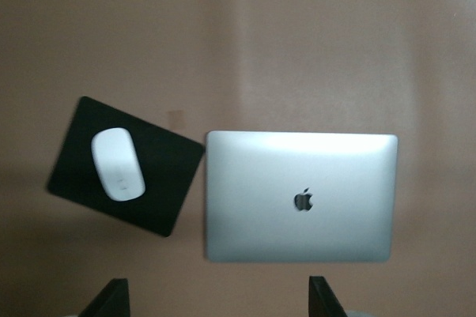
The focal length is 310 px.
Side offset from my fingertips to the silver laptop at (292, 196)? 95 mm right
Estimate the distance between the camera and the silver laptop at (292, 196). 489 mm
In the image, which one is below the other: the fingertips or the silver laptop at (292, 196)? the fingertips
